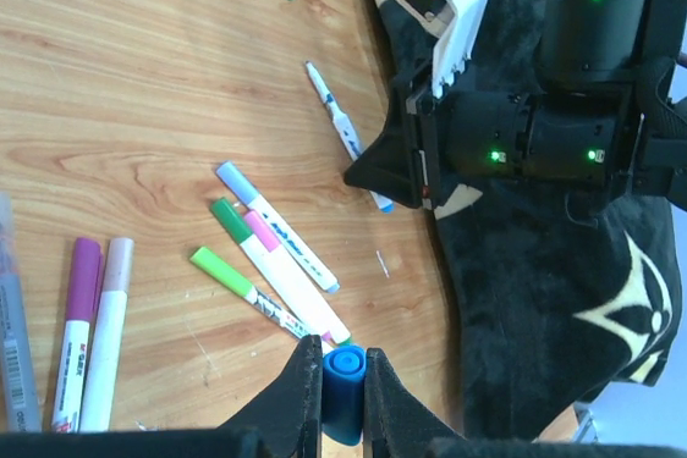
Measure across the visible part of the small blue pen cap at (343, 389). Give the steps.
Physical size ≈ 2.7 cm
Opposite edges: (341, 442), (345, 346)
Size in the image = √((345 − 341)² + (442 − 346)²) = 96 px
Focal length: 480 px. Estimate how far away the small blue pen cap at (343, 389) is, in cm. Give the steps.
Distance = focal length × physical size / size in the image = 480 × 2.7 / 96 = 13.5 cm
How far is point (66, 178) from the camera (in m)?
0.24
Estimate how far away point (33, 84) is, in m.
0.24
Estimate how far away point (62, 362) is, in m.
0.22
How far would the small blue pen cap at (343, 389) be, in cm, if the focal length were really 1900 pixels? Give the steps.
Distance = focal length × physical size / size in the image = 1900 × 2.7 / 96 = 53.4 cm
